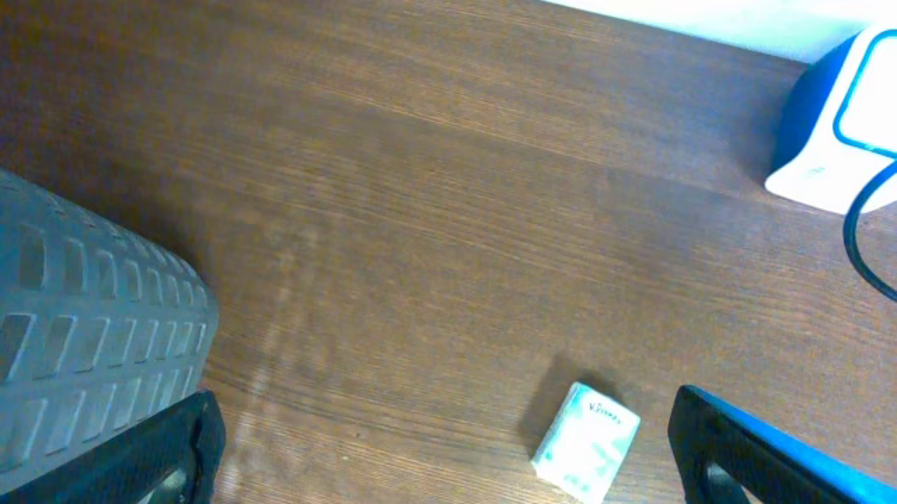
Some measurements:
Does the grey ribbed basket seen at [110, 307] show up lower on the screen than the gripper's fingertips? No.
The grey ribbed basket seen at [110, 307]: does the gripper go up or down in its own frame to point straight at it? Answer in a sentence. It's down.
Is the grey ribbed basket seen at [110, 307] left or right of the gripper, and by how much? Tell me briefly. Should be 16.9 cm left.
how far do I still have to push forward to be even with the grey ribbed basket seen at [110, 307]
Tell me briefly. 11.8 cm.
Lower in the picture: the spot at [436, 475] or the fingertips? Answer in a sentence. The spot at [436, 475] is lower in the picture.
